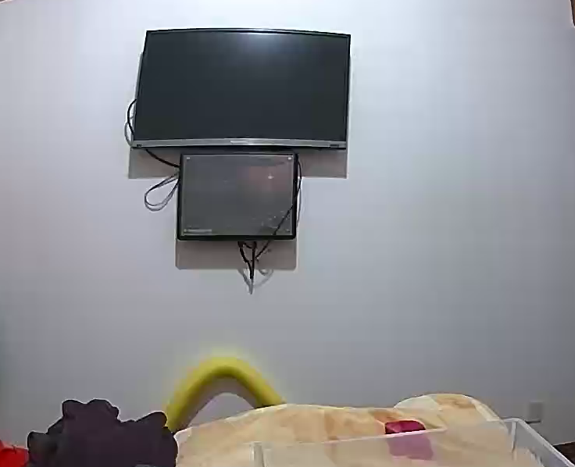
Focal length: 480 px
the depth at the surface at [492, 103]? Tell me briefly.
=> Around 1.74 m.
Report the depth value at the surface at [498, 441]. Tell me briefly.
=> The depth is 0.39 m.
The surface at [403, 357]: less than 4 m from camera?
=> yes
